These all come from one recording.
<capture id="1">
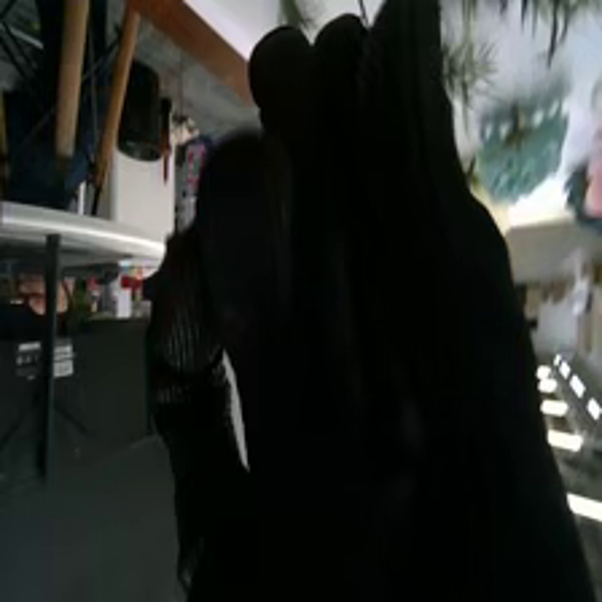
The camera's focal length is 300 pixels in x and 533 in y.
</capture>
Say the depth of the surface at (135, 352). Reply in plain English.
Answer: 0.653m from the camera.
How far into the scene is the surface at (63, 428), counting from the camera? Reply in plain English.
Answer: The camera is 0.549m from the surface at (63, 428).
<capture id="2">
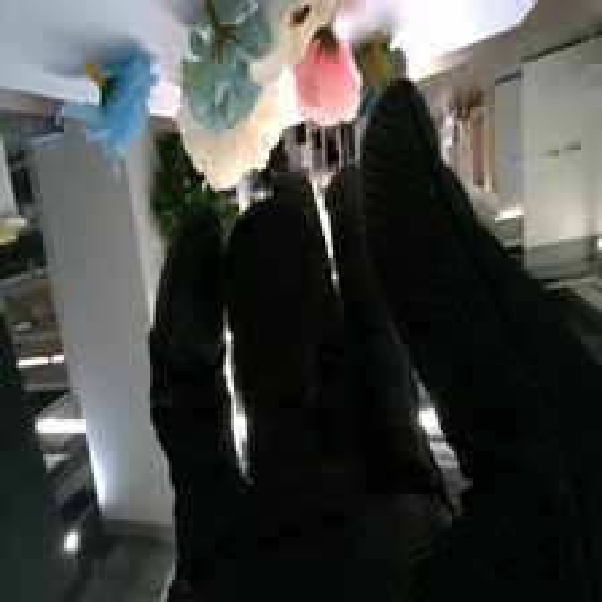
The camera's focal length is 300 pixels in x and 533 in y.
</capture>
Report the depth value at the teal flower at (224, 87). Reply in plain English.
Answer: It's about 0.144m away.
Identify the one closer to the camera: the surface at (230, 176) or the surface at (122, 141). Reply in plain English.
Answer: Pretty sure it's the surface at (122, 141).
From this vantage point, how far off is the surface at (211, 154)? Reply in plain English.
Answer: Somewhere near 0.199m.
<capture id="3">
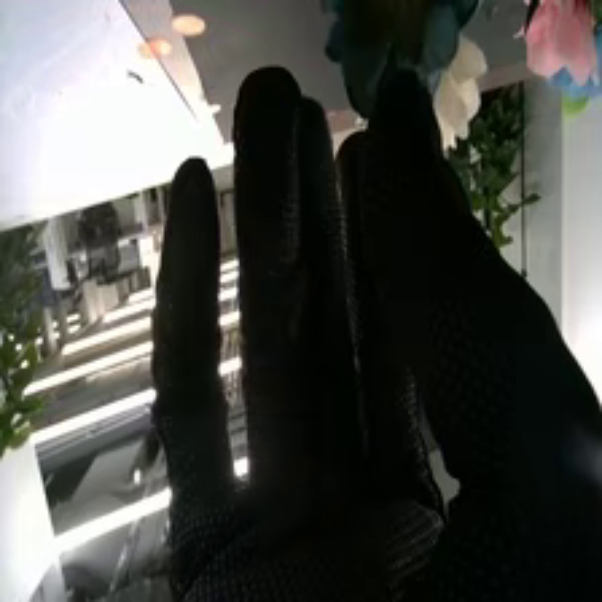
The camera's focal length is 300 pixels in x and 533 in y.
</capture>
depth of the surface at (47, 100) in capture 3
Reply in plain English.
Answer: Approximately 0.154m.
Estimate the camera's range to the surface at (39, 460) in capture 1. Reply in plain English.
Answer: 0.520m, roughly.
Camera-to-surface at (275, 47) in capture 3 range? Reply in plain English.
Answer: 0.149m from the camera.
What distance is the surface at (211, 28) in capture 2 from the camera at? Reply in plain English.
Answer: The depth is 0.154m.
